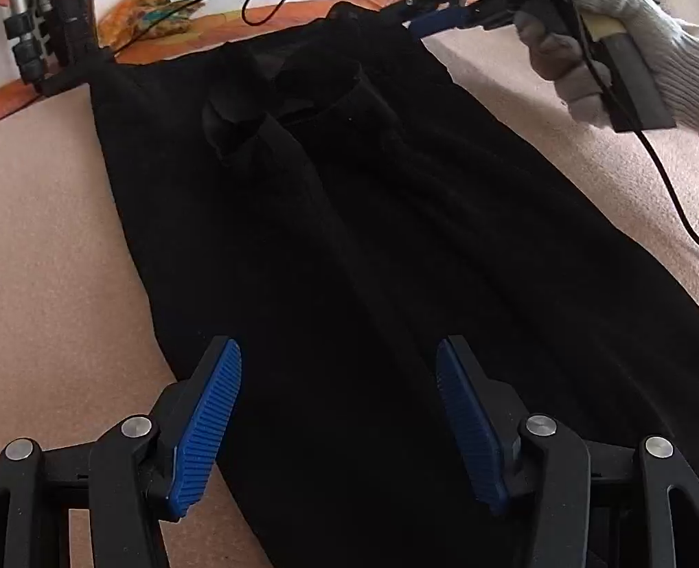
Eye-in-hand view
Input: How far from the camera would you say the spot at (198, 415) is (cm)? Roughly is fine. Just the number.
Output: 8
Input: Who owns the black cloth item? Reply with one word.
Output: Unknown
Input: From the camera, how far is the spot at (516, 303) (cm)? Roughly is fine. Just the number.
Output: 17
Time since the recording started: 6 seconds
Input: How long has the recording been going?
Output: 6 seconds
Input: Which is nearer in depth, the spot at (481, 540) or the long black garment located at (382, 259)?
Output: spot at (481, 540)
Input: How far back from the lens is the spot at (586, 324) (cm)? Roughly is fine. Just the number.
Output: 16
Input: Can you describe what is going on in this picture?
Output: A gripper with blue ridged pads is held over a long black piece of clothing spread on a pale pinkish surface, while a gloved hand holds another device at the top right.
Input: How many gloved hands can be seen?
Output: There is one gloved hand in view.
